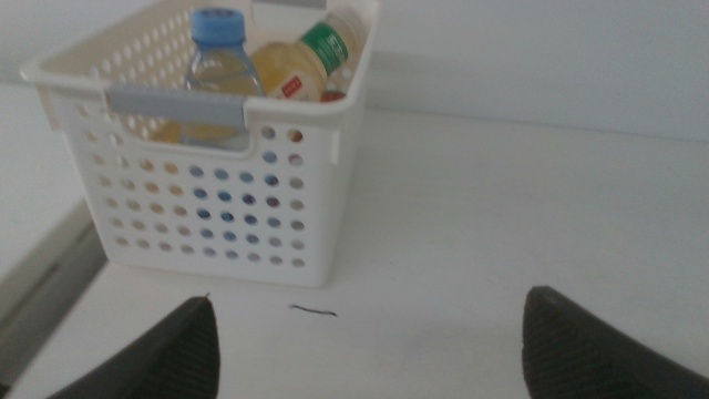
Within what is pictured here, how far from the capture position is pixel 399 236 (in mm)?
414

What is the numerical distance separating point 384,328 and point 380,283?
4.2 centimetres

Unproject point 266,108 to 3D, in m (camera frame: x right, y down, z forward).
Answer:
(-0.044, -0.046, 0.249)

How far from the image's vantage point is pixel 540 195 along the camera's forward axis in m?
0.480

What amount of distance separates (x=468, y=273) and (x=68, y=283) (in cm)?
29.4

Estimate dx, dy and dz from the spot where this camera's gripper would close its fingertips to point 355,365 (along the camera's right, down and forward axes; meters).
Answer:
(-0.004, 0.069, 0.186)

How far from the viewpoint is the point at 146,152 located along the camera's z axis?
289mm

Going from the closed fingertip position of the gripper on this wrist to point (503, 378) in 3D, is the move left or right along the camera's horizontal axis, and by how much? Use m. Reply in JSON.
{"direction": "right", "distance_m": 0.086}

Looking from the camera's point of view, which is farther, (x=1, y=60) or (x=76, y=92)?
(x=1, y=60)

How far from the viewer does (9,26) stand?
1.955 ft

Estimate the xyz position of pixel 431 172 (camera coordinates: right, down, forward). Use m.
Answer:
(0.077, -0.028, 0.503)

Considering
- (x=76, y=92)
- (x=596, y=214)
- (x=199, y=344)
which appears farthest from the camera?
(x=596, y=214)

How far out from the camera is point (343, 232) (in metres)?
0.414

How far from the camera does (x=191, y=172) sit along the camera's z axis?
0.294 meters

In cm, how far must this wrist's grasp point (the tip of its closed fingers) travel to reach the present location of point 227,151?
19.1

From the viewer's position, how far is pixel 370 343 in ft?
1.049

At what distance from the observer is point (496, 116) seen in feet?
2.003

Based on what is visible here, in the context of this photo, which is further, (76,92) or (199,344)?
(76,92)

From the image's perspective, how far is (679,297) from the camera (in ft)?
1.213

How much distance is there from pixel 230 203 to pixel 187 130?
50mm

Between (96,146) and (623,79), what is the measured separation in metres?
0.541

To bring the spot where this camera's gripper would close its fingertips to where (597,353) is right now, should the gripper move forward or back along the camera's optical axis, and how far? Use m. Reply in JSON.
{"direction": "back", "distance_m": 0.032}

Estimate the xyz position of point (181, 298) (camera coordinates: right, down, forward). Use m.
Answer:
(-0.117, 0.067, 0.340)

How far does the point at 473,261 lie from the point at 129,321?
0.250 m

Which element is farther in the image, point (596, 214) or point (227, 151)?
point (596, 214)

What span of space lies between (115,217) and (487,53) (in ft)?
1.390

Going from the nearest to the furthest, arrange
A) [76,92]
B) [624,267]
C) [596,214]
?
[76,92]
[624,267]
[596,214]
